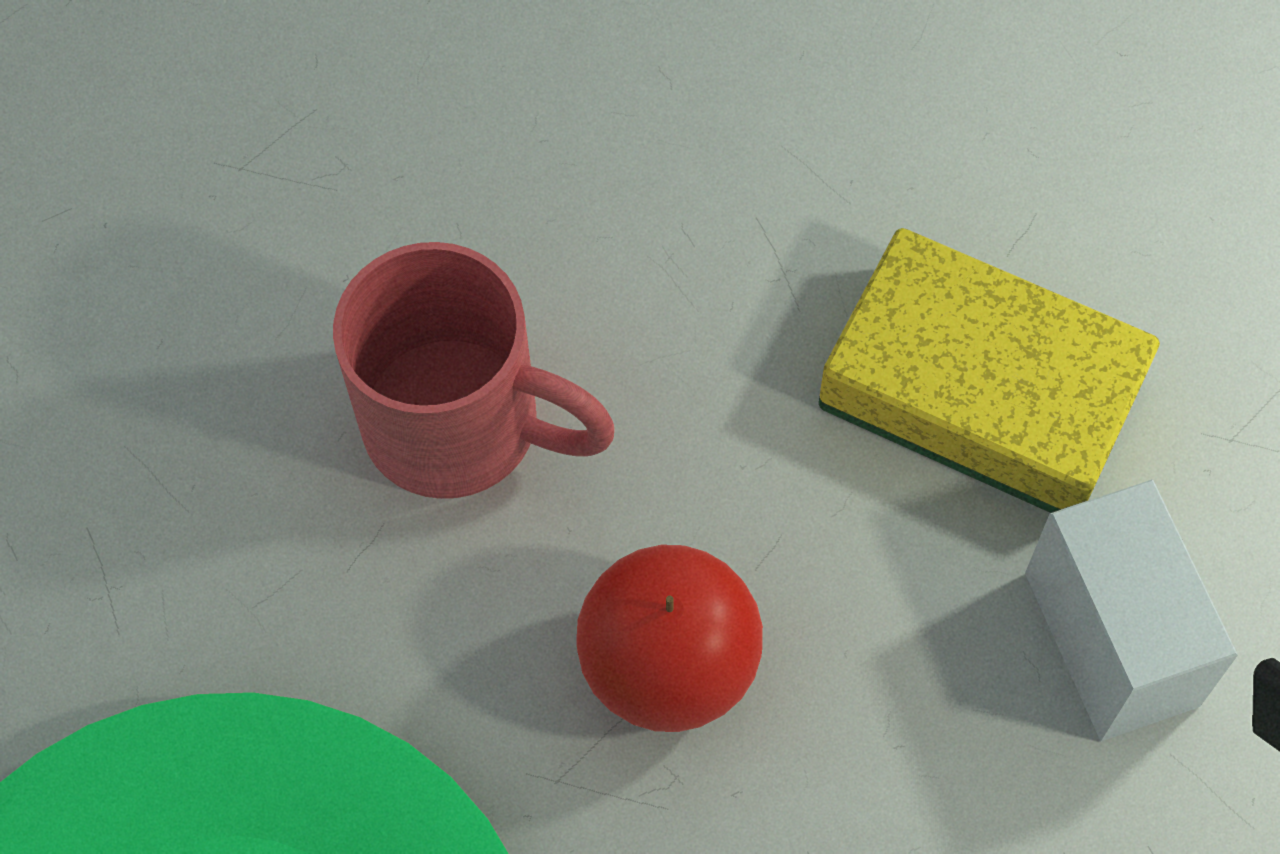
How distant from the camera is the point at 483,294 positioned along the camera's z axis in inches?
32.66

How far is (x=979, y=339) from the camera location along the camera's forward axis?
0.84 meters

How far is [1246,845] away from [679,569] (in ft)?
0.74

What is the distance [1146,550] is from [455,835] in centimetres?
26.3

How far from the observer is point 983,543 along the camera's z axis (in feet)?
2.76

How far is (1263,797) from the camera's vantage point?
800mm

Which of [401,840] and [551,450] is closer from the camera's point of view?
[401,840]

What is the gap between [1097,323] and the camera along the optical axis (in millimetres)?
842

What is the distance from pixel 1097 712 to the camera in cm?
80.1

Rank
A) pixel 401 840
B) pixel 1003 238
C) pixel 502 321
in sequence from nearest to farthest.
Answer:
pixel 401 840, pixel 502 321, pixel 1003 238

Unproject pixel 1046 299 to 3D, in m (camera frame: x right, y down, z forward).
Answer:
(0.155, -0.049, 0.847)

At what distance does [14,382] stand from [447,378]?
0.563 ft

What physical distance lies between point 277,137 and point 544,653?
25.3 cm

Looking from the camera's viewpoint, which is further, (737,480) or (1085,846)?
(737,480)

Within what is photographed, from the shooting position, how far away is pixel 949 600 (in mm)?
833

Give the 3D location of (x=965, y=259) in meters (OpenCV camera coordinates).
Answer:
(0.126, -0.065, 0.854)

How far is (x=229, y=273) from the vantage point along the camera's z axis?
2.932 feet

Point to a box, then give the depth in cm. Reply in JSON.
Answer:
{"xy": [1128, 610], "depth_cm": 76.6}
